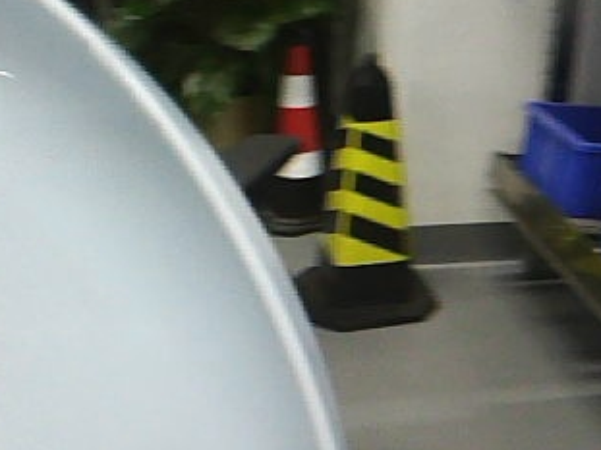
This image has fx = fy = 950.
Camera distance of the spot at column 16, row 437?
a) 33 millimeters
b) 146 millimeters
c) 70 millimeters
b
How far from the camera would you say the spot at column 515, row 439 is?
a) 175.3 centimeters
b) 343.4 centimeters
a
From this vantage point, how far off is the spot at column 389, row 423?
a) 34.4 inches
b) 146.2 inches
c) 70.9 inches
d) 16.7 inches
c
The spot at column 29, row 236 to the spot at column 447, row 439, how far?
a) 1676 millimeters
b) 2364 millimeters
a
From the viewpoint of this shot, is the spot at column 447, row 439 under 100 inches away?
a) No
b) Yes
b
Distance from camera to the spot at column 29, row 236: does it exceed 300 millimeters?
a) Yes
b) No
b
